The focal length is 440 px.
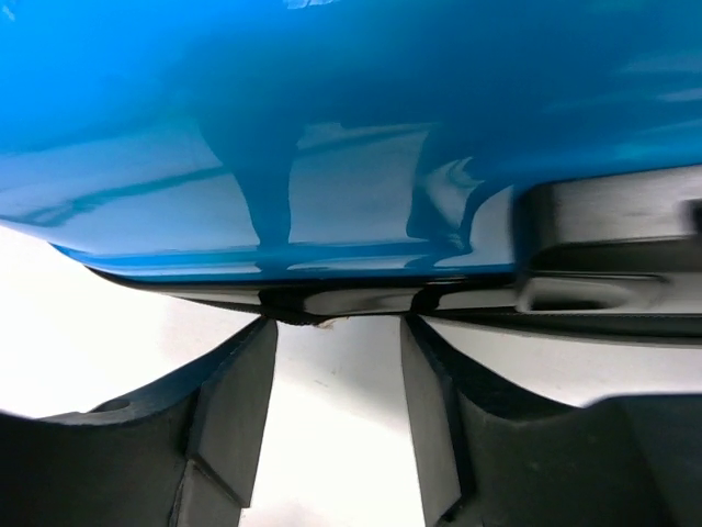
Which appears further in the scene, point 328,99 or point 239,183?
point 239,183

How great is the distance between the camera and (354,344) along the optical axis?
9.51 inches

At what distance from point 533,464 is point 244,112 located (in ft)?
0.189

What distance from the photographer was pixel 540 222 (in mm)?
67

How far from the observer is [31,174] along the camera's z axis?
8.0 centimetres

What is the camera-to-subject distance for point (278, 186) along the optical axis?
0.077m

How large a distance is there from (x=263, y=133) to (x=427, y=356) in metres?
0.062

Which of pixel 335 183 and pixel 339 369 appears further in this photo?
pixel 339 369

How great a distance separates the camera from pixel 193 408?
0.074 metres

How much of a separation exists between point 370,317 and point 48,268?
244 millimetres

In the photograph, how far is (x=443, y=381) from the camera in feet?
0.281

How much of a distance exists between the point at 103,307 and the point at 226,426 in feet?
0.811

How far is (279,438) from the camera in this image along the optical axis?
9.39 inches

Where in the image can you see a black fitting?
(614, 247)

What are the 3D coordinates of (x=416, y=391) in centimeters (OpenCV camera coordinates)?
(1.6, 3.2, 11.2)

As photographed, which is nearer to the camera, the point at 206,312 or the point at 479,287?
the point at 479,287

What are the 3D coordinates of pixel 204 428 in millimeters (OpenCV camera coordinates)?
(-26, 29, 77)

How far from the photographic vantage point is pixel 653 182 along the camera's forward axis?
0.062m
